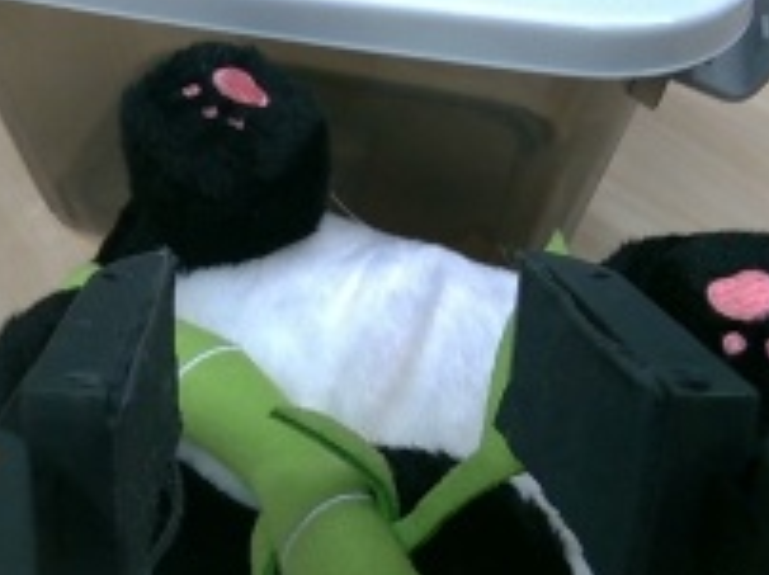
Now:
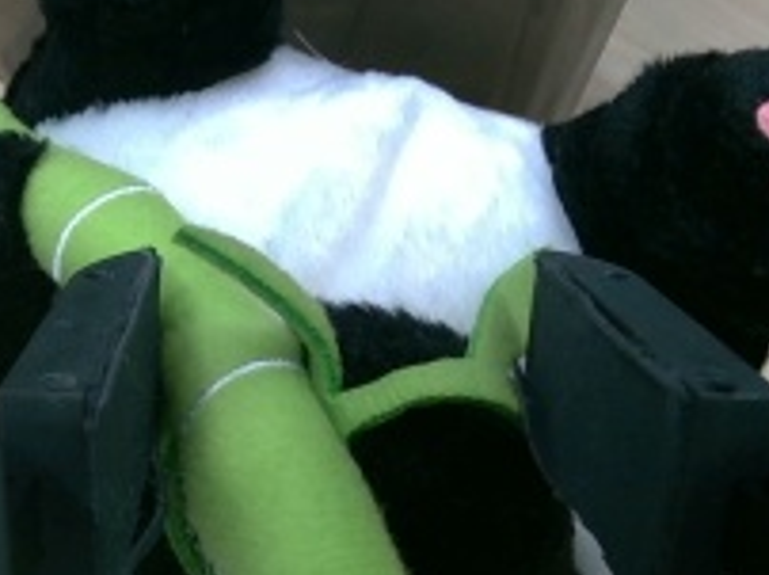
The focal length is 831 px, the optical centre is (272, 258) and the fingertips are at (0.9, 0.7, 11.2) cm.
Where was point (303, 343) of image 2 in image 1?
[370, 485]
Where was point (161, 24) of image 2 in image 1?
[238, 211]
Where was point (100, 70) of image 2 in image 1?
[185, 244]
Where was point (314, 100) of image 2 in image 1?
[358, 269]
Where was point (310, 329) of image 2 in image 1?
[373, 477]
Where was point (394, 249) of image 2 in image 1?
[430, 395]
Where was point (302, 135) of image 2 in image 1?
[351, 300]
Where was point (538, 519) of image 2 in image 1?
out of view
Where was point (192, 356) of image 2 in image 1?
[287, 488]
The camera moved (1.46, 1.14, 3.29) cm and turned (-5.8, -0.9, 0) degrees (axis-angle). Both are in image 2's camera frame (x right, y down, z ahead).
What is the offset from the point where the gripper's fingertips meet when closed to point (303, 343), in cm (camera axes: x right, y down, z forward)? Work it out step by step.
Same point in image 1: (370, 485)
Lens distortion: small
Without the rotation = (370, 485) rotated by (5.8, 0.9, 0) degrees = (381, 397)
Parallax in x = 381 - 303 = 78 px
Pixels from centre = 381 - 272 = 109 px
Depth = (focal length × move right - pixels from centre × move ahead) / parallax = (831 × 1.46 - 109 × 3.29) / 78 = (1213.26 - 358.61) / 78 = 854.65 / 78 = 11.0 cm
Right of the camera = (x - centre x) × depth / focal length = (303 - 272) × 11.0 / 831 = 0.4 cm
Down from the camera = (y - centre y) × depth / focal length = (343 - 258) × 11.0 / 831 = 1.1 cm
Offset = (right, down, depth) - fingertips = (0.4, 1.1, 11.0) - (0.9, 0.7, 11.2) = (-0.5, 0.4, -0.2) cm
Between the fingers? yes
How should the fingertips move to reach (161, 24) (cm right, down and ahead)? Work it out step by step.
Same point in image 1: (238, 211)
Lens distortion: small
Without the rotation = (238, 211) rotated by (5.8, 0.9, 0) degrees = (251, 126)
Parallax in y = 126 - 24 = 102 px
Pixels from centre = 126 - 258 = -132 px
Depth = (focal length × move down - pixels from centre × move ahead) / parallax = (831 × 1.14 - (-132) × 3.29) / 102 = (947.34 - (-434.28)) / 102 = 1381.62 / 102 = 13.5 cm
Right of the camera = (x - centre x) × depth / focal length = (161 - 272) × 13.5 / 831 = -1.8 cm
Down from the camera = (y - centre y) × depth / focal length = (24 - 258) × 13.5 / 831 = -3.8 cm
Offset = (right, down, depth) - fingertips = (-1.8, -3.8, 13.5) - (0.9, 0.7, 11.2) = (-2.7, -4.5, 2.3) cm
Between the fingers? no
